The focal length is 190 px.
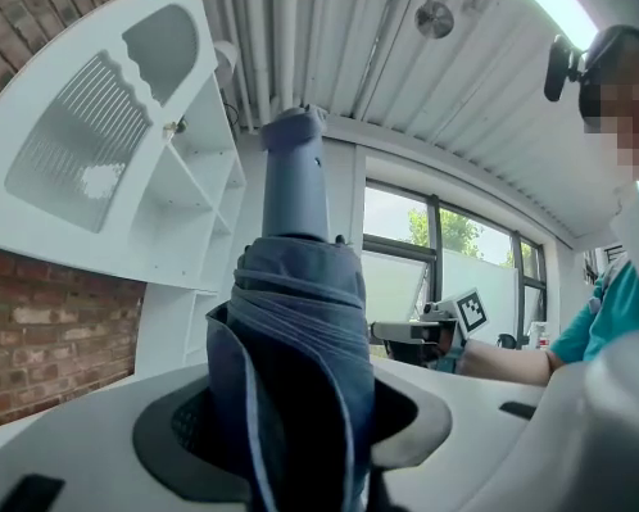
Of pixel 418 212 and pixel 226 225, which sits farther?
pixel 418 212

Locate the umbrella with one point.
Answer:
(300, 389)

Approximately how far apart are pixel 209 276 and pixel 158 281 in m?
0.54

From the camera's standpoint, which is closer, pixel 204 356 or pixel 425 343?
pixel 425 343

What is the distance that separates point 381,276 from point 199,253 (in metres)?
1.63

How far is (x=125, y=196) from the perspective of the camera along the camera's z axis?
250 mm

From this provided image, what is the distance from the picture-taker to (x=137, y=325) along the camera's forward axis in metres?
0.64

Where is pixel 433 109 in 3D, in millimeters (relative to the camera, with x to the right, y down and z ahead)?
(1070, -1332, 1453)

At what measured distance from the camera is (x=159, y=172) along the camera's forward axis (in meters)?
0.46

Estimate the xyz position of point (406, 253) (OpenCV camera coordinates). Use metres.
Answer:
(0.875, -0.030, 1.918)

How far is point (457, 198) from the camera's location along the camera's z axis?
213.9cm

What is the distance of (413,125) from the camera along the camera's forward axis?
1663mm

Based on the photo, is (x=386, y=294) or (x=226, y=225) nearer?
(x=226, y=225)

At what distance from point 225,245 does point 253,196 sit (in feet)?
2.12

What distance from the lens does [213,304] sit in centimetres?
89.9

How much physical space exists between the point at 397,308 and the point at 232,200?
1718 millimetres

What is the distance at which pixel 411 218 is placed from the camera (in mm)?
2079

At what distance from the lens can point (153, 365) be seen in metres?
0.55
